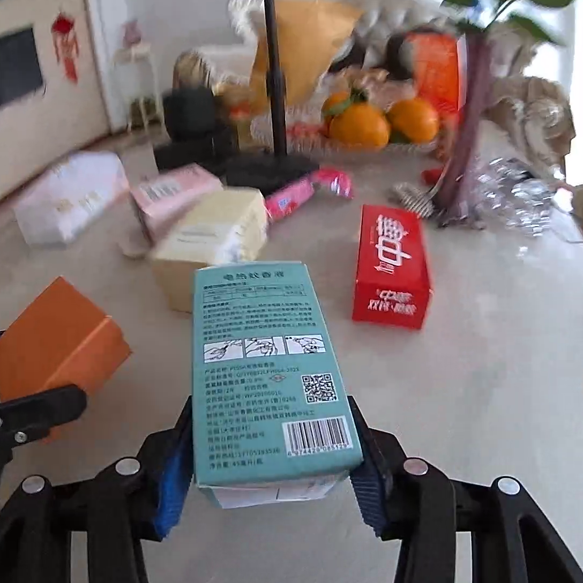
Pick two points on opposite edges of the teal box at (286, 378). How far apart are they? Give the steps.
Real size ≈ 4.1 cm
Edge pixels: (191, 389), (340, 373)
Size in pixels = sqrt((340 - 191)^2 + (389 - 373)^2) = 150 px
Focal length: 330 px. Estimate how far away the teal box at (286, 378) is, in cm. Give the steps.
Distance from the camera = focal length * real size / size in pixels = 330 * 4.1 / 150 = 9.0 cm
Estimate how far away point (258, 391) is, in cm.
8.5
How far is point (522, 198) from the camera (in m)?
0.263
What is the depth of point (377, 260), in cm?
18.8
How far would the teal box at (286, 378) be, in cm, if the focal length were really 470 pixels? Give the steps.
Distance from the camera = focal length * real size / size in pixels = 470 * 4.1 / 150 = 12.8 cm
